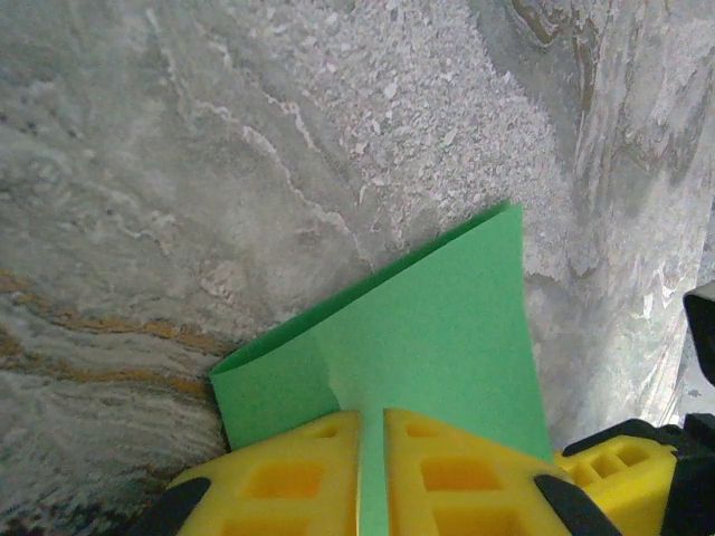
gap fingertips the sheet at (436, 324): 1.3 in
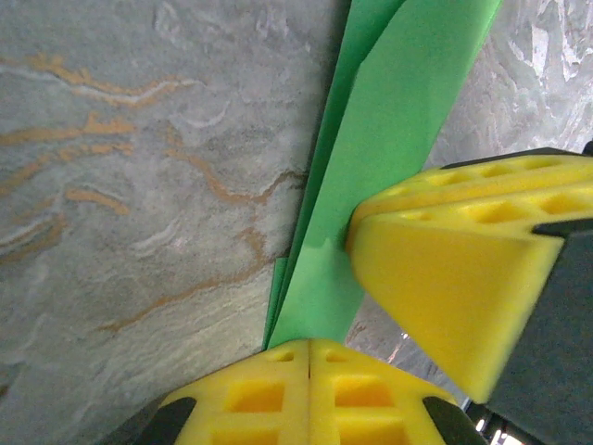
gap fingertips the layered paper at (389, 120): 2.5 in
